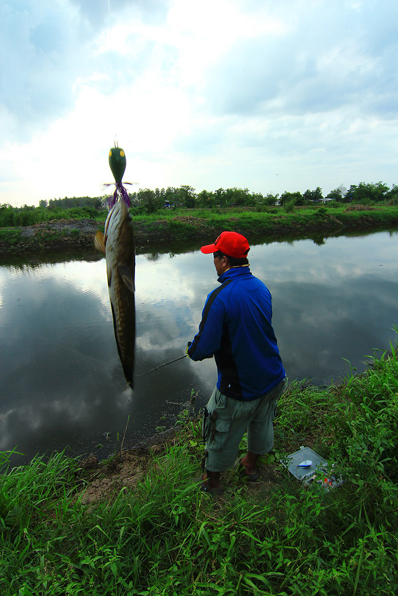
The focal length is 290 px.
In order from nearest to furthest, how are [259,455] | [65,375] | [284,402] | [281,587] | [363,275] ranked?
[281,587]
[259,455]
[284,402]
[65,375]
[363,275]

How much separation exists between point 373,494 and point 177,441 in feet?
6.56

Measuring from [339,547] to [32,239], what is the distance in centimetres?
1633

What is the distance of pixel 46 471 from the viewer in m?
2.69

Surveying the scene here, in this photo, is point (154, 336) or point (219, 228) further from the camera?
point (219, 228)

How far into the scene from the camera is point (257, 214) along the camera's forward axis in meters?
24.9

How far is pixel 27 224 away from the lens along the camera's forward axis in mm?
15539

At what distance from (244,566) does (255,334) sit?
134cm

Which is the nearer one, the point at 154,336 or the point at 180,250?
the point at 154,336

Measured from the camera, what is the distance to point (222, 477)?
2506 millimetres

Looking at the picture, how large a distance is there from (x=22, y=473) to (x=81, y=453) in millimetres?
897

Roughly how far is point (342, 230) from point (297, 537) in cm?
2706

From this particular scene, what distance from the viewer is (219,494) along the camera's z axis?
89.9 inches

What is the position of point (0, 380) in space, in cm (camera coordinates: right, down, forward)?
(-311, 129, 456)

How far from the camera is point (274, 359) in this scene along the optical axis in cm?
202

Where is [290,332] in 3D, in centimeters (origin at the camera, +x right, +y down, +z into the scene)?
(189, 72, 601)

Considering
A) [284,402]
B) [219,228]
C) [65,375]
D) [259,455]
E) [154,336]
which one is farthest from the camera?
[219,228]

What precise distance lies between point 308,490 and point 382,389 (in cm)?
126

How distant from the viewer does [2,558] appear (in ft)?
5.44

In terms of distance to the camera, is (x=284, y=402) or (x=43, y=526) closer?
(x=43, y=526)

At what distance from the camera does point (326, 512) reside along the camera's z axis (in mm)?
1891

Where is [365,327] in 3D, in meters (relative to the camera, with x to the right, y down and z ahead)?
(3.57, 0.63, 6.23)

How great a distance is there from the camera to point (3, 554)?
1.69 meters
